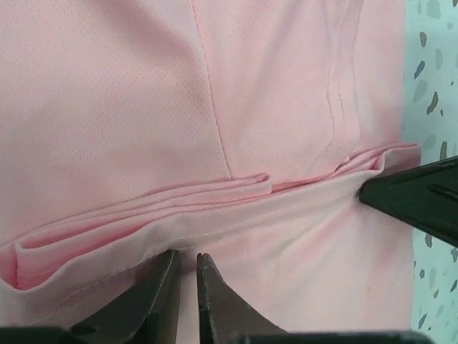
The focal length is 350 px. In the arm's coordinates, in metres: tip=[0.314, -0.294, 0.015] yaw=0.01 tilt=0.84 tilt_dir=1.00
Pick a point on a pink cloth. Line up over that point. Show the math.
Pink cloth: pixel (145, 118)
Going straight down, the gripper lands at: (185, 258)
Gap right in the image ~ -0.016 m
Gap up in the image ~ 0.057 m
Image right, in the arm's axes = (cos(yaw), sin(yaw)) = (cos(0.01), sin(0.01)) = (1.000, 0.010)
Image up, in the arm's axes = (-sin(yaw), cos(yaw)) = (-0.010, 1.000)
Move = gap right * image right + gap up * image up = -0.016 * (1.000, 0.010) + 0.057 * (-0.010, 1.000) = (-0.017, 0.057) m
Target = tip + move = (0.314, -0.294) + (-0.017, 0.057) = (0.297, -0.237) m
Distance to move = sqrt((-0.017)**2 + 0.057**2) = 0.059 m
Lined up already (within 0.02 m)? 0.059 >= 0.02, so no
